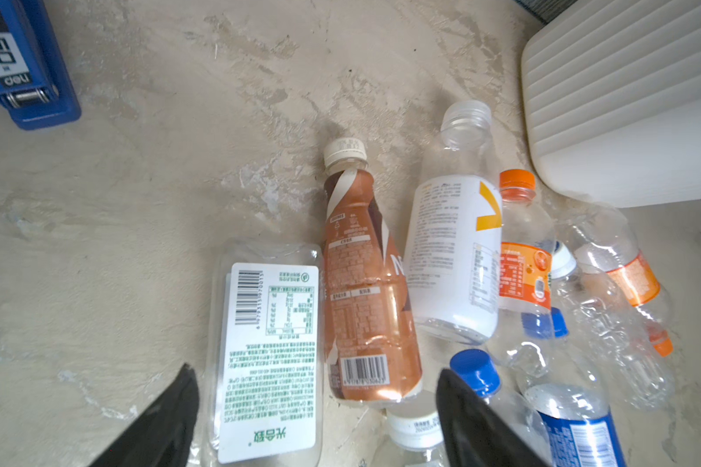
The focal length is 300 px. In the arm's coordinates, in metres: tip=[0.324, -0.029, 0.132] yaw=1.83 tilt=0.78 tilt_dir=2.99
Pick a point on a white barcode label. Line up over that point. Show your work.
White barcode label: at (266, 355)
Spot straight below the gripper: (262, 343)
Gap right in the image: about 0.001 m
Gap up in the image: about -0.007 m
Image right, in the arm's axes = (cos(yaw), sin(yaw)) = (cos(1.83), sin(1.83)) = (-0.256, 0.967)
Image up, in the arm's axes = (-sin(yaw), cos(yaw)) = (-0.967, -0.256)
Move = gap right * image right + gap up * image up = 0.001 * (-0.256, 0.967) + (-0.007) * (-0.967, -0.256) = (0.007, 0.003) m
Goal = tip + move = (0.324, -0.029) + (0.007, 0.003) = (0.331, -0.026) m
Length of the move = sqrt(0.007^2 + 0.003^2) = 0.008 m
Lined up before the move (within 0.02 m)? 0.008 < 0.02, so yes
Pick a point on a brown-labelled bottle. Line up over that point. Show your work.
Brown-labelled bottle: at (368, 296)
Spot straight below the gripper: (262, 343)
Gap right in the image: about 0.058 m
Gap up in the image: about 0.023 m
Image right, in the arm's axes = (cos(yaw), sin(yaw)) = (cos(1.83), sin(1.83)) = (-0.256, 0.967)
Image up, in the arm's axes = (-sin(yaw), cos(yaw)) = (-0.967, -0.256)
Move = gap right * image right + gap up * image up = 0.058 * (-0.256, 0.967) + 0.023 * (-0.967, -0.256) = (-0.037, 0.050) m
Goal = tip + move = (0.324, -0.029) + (-0.037, 0.050) = (0.287, 0.021) m
Length of the move = sqrt((-0.037)^2 + 0.050^2) = 0.062 m
Lined up before the move (within 0.02 m)? 0.062 >= 0.02, so no
